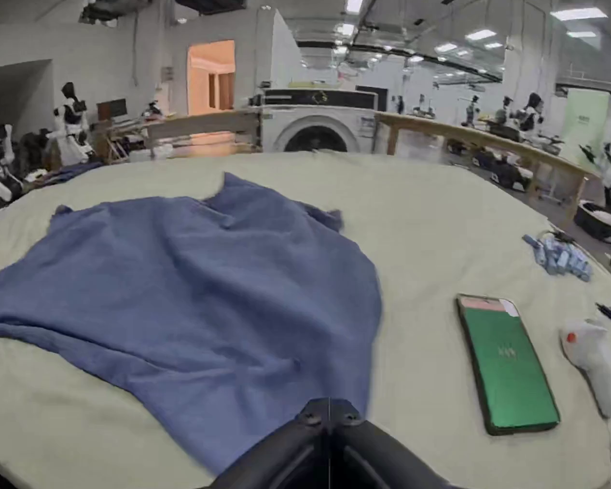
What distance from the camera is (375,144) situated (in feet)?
4.728

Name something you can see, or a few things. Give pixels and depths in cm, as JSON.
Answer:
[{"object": "shirt", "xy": [191, 292], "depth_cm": 25.9}]

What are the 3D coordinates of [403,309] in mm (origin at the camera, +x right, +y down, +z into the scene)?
(99, 64, 259)

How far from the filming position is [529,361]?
7.11 inches

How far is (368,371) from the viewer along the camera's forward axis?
18.7 cm

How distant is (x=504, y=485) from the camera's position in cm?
9.8

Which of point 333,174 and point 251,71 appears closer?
point 333,174

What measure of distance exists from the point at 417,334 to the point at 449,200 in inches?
18.60

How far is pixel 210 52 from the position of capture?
5436 mm

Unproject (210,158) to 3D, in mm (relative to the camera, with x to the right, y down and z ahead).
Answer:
(-362, -331, 984)

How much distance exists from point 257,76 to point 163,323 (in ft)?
21.515

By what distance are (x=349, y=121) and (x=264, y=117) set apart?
1.437ft

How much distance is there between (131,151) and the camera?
348.1 cm

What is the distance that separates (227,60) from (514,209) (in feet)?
23.080

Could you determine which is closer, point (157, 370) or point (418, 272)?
point (157, 370)

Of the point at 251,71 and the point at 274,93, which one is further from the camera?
the point at 251,71

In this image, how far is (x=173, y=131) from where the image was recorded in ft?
4.928

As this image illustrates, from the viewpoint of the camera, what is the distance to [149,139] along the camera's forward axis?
1598mm
